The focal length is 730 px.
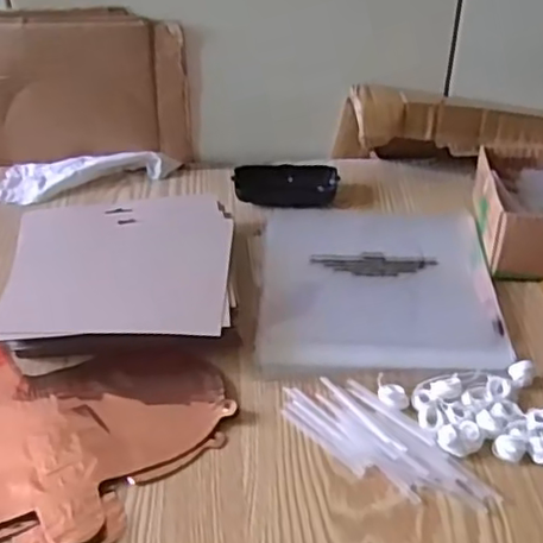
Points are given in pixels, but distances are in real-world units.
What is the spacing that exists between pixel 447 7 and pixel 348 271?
313mm

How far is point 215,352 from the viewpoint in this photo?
61.6 cm

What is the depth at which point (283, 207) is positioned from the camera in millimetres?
779

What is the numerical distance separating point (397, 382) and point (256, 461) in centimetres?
13.6

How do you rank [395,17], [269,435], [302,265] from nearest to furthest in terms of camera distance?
[269,435] → [302,265] → [395,17]

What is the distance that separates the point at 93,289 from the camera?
2.053 feet

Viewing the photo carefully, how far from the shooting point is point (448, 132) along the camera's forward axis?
31.73 inches

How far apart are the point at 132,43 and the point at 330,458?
0.481 m

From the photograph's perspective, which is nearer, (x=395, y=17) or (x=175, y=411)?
(x=175, y=411)

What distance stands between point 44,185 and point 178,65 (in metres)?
0.200

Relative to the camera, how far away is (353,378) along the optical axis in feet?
1.955

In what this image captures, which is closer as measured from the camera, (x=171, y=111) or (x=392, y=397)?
(x=392, y=397)

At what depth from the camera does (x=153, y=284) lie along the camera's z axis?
0.633 meters

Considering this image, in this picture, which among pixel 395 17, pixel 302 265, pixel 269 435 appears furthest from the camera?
pixel 395 17

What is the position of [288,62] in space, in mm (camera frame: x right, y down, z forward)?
(18, -231, 814)

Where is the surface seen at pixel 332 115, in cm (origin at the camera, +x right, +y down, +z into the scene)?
(6.9, -17.9, 85.0)

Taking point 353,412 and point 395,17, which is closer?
point 353,412

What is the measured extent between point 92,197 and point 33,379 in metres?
0.269

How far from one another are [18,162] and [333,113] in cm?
37.5

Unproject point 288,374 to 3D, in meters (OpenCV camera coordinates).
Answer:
(0.013, 0.084, 0.598)

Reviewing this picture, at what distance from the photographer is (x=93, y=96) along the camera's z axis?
0.799 metres

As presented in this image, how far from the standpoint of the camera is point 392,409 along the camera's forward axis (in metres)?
0.560

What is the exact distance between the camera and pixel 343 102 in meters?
0.839
